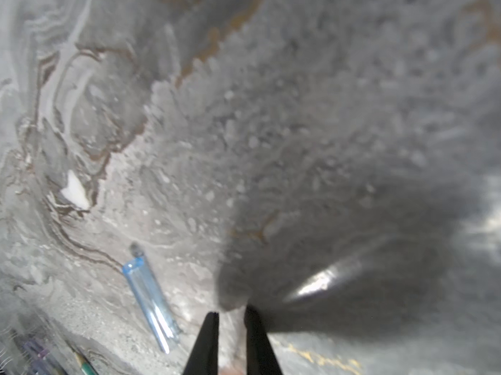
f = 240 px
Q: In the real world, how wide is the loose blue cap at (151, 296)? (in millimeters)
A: 14 mm.
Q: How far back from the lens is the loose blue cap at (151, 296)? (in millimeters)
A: 117 mm.
